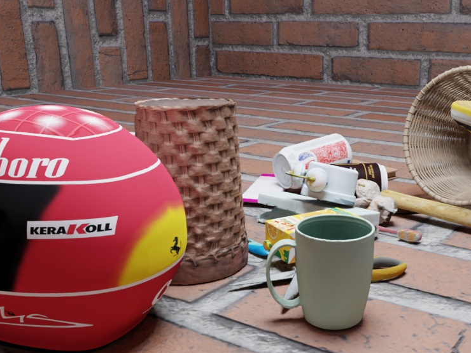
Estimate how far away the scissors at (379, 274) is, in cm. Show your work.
Edge pixels: (234, 290), (397, 259)
Physical size across the view: about 21.0 cm
Apparent size = sqrt((397 - 234)^2 + (290 - 259)^2) = 166 px
Focal length: about 580 px
Depth = focal length * physical size / apparent size = 580 * 21.0 / 166 = 73.4 cm
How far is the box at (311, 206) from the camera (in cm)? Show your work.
Edge pixels: (258, 195), (379, 221)
Physical size across the view: about 18.9 cm
Apparent size = sqrt((379 - 258)^2 + (221 - 195)^2) = 124 px
Depth = focal length * physical size / apparent size = 580 * 18.9 / 124 = 88.4 cm
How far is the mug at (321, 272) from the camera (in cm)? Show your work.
Edge pixels: (324, 214), (324, 330)
Physical size across the view: about 12.1 cm
Apparent size = 330 - 214 = 116 px
Depth = focal length * physical size / apparent size = 580 * 12.1 / 116 = 60.5 cm
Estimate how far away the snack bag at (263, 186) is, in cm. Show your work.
Edge pixels: (242, 196), (277, 180)
Physical size across the view: about 7.1 cm
Apparent size = sqrt((277 - 242)^2 + (196 - 180)^2) = 38 px
Depth = focal length * physical size / apparent size = 580 * 7.1 / 38 = 108.4 cm
